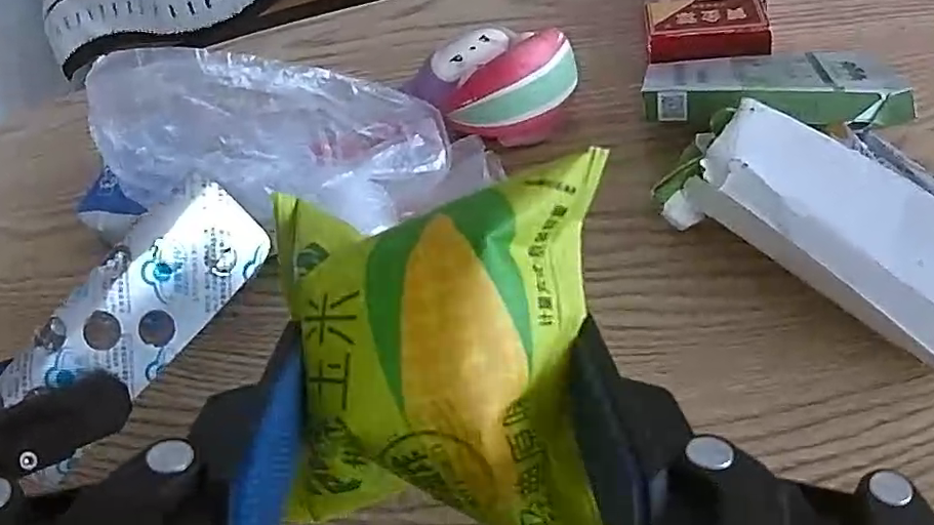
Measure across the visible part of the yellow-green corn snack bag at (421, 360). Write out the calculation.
Actual size: about 4.6 cm
Edge pixels: (304, 363), (570, 358)
Size in the image = sqrt((570 - 304)^2 + (363 - 358)^2) = 266 px
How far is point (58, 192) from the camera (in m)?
0.360
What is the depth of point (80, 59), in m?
1.036
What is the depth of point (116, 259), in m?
0.167
